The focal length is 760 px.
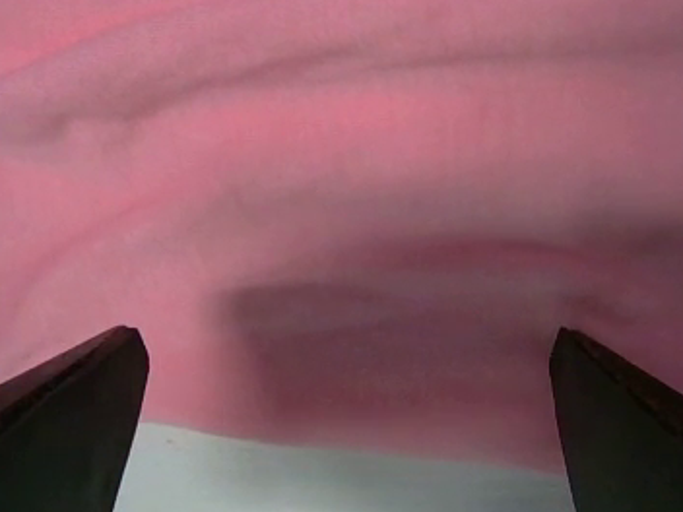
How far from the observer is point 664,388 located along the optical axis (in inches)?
4.25

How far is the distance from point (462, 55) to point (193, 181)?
6.6 centimetres

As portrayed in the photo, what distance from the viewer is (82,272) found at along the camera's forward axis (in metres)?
0.190

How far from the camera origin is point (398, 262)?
6.25 inches

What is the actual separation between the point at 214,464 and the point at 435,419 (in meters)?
0.064

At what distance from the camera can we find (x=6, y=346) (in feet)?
0.686

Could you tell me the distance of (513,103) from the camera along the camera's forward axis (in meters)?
0.139

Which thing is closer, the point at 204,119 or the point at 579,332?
the point at 579,332

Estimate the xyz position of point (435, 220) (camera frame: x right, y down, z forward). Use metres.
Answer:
(0.019, -0.007, 0.152)

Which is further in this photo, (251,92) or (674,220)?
(251,92)

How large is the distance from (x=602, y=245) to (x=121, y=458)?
0.319 ft

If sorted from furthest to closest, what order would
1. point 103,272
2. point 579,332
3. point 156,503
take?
point 156,503
point 103,272
point 579,332

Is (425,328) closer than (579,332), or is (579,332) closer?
(579,332)

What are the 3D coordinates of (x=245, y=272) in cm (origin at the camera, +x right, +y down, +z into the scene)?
(-2.2, 0.4, 17.3)

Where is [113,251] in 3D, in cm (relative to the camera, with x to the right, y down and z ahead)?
(-5.4, -0.1, 18.5)

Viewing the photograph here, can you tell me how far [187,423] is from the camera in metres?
0.197

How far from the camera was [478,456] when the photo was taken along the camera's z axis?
16.9cm

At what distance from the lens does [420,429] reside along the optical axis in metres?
0.172

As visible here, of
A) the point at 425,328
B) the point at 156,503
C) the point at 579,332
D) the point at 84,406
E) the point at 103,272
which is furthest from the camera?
the point at 156,503

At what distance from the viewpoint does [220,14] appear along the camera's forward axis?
0.153 meters

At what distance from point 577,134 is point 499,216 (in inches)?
0.85

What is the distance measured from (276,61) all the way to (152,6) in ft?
0.096

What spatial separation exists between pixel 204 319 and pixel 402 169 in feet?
0.207
